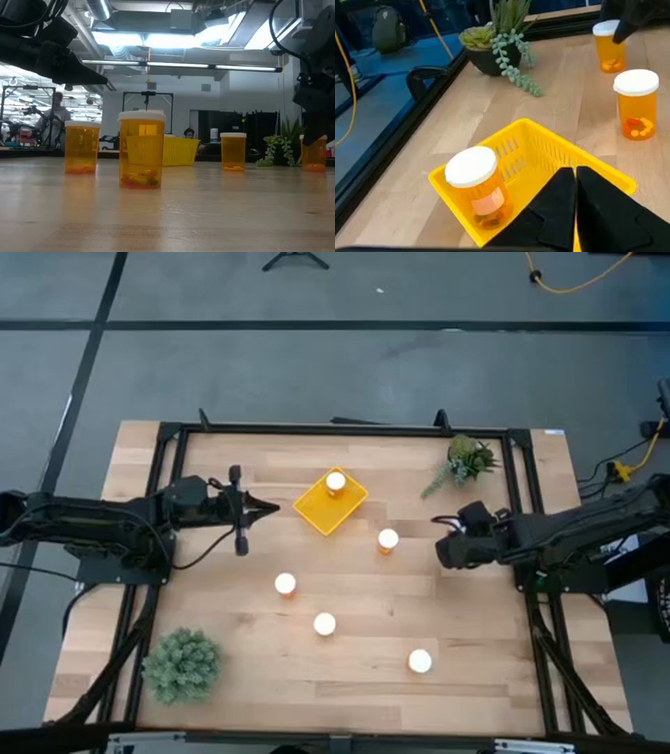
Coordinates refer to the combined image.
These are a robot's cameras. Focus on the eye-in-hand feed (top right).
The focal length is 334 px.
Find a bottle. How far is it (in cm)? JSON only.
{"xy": [473, 184], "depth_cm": 27.0}
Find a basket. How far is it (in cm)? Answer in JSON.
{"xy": [519, 149], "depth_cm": 34.9}
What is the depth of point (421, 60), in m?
3.200
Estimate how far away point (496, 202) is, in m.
0.289
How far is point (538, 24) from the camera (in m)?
0.701
